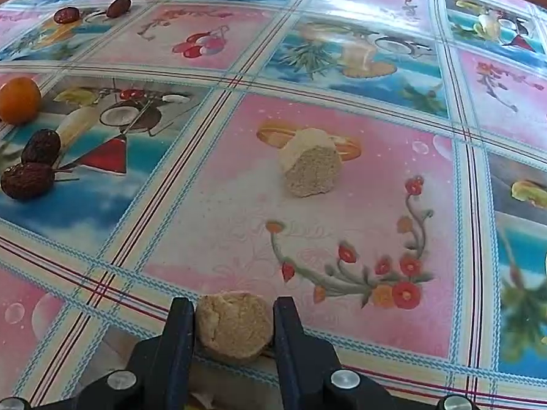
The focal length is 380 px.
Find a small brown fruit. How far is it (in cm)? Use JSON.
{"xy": [27, 179], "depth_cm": 16.4}
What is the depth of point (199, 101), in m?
0.21
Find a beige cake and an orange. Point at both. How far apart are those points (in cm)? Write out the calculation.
Beige cake: at (234, 322), depth ≈ 11.4 cm
Orange: at (17, 99), depth ≈ 20.2 cm
Offset across the image ≈ 17.1 cm
Depth offset = 20.2 − 11.4 = 8.8 cm
Distance = √(offset across the image² + depth offset²) = √(17.1² + 8.8²) = 19.2 cm
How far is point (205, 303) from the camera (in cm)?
11.8
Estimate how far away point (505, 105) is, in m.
0.21
